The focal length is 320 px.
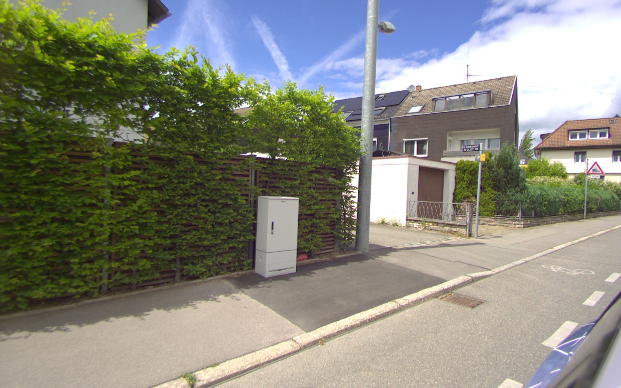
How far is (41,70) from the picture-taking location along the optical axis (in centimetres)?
325

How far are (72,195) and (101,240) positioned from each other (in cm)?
61

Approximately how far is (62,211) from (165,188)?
1.13 meters

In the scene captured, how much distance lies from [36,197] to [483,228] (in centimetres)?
1337

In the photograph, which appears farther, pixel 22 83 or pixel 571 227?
pixel 571 227

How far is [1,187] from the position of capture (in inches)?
125

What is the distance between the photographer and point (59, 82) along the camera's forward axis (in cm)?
332

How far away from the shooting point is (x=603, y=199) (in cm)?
2137

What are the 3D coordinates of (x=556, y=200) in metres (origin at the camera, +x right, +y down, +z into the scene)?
(12.43, 0.49, 15.95)

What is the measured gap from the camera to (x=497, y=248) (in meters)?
8.49

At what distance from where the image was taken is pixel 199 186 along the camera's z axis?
4.86m

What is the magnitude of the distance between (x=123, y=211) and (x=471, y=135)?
2409cm

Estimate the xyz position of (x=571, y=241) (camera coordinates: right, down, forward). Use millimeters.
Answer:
(8347, 1559, 10104)

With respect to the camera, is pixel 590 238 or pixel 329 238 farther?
pixel 590 238

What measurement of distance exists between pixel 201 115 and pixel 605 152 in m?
49.1

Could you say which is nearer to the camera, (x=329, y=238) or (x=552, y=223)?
(x=329, y=238)

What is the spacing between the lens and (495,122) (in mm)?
21300

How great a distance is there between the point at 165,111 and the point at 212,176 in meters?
1.03

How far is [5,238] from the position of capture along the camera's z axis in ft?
10.8

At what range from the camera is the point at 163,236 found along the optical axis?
4376 millimetres

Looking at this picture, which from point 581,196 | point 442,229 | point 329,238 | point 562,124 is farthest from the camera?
point 562,124

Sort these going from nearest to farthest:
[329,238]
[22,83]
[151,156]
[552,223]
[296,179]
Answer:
1. [22,83]
2. [151,156]
3. [296,179]
4. [329,238]
5. [552,223]

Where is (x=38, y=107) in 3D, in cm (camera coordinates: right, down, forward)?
(-311, -93, 373)
